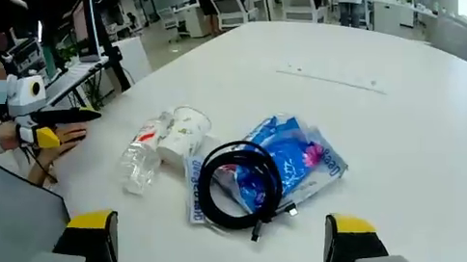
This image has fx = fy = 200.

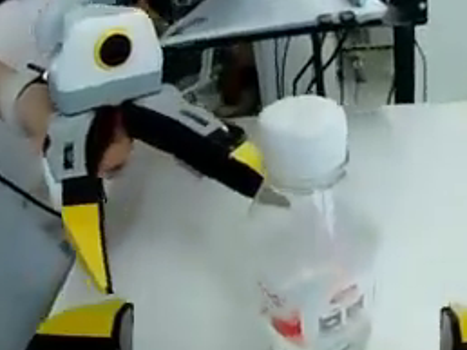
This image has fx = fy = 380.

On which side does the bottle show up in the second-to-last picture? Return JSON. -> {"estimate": "left"}
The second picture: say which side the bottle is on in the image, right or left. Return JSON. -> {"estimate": "right"}
